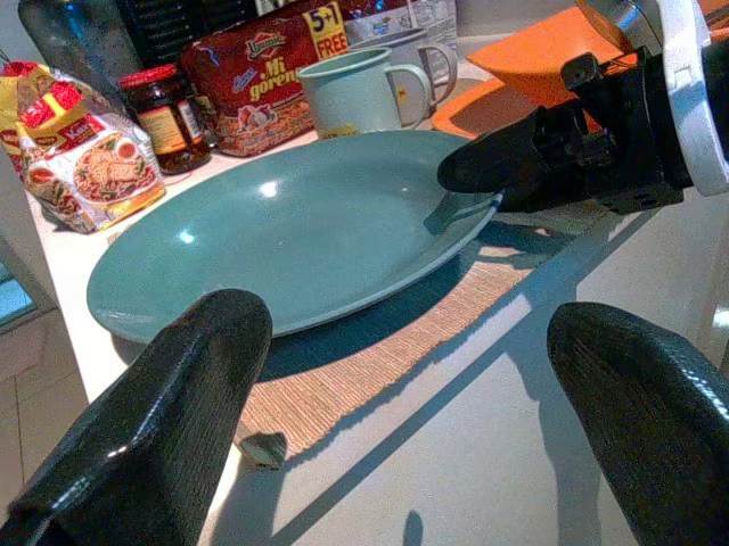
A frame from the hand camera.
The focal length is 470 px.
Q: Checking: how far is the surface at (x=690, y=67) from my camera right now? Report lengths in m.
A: That's 0.15 meters.
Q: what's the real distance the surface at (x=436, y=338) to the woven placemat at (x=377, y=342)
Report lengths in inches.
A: approx 1 inch
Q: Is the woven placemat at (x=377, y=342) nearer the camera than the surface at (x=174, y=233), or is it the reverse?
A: That would be the woven placemat at (x=377, y=342).
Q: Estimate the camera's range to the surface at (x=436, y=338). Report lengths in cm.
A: It's 20 centimeters away.
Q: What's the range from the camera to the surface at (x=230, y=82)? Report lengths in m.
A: It's 0.46 meters away.
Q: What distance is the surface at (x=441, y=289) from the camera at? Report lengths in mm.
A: About 224 millimeters from the camera.
